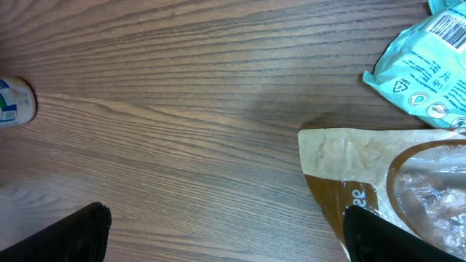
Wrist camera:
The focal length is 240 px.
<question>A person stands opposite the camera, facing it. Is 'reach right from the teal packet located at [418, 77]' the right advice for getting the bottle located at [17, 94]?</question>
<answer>yes</answer>
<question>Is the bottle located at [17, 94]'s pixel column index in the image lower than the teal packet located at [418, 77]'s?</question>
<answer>yes</answer>
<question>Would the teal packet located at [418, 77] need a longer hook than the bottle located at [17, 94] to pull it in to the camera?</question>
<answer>no</answer>
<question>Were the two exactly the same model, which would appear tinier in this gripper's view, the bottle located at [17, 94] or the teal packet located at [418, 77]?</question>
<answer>the bottle</answer>
